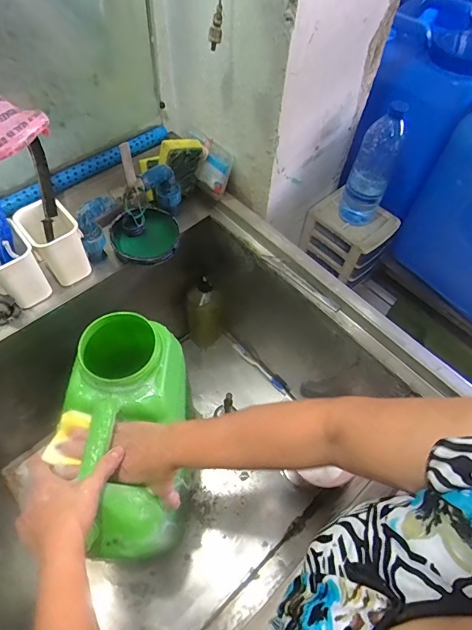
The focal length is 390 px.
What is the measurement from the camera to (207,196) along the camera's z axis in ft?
2.526

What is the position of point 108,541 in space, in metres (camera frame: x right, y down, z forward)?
(-0.155, 0.275, 0.473)

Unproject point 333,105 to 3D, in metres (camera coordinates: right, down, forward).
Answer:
(0.167, -0.358, 0.666)

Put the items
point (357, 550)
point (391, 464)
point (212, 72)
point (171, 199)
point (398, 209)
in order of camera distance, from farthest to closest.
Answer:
point (398, 209) > point (171, 199) > point (212, 72) > point (391, 464) > point (357, 550)

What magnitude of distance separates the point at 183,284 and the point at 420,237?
57.2cm

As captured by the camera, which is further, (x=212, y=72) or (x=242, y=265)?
(x=242, y=265)

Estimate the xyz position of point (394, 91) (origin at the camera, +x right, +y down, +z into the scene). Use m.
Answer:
(0.343, -0.485, 0.842)

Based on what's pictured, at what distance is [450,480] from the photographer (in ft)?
0.824

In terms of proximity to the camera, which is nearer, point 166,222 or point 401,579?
point 401,579

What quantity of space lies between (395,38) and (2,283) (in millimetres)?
939

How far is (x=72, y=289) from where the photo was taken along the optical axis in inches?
26.20

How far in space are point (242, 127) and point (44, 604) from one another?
673 millimetres

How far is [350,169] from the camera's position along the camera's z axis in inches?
31.22

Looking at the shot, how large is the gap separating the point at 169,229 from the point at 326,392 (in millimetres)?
511

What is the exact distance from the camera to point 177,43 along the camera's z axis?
647 millimetres

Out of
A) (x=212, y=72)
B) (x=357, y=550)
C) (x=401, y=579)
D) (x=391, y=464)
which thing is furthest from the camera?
(x=212, y=72)

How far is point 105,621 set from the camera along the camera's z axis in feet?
2.393

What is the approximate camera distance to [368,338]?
629 mm

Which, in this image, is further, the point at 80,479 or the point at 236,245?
the point at 236,245

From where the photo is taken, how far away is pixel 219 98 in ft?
2.136

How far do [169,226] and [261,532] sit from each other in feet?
2.190

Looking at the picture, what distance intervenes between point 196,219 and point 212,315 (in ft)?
0.849

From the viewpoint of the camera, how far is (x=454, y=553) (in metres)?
0.220
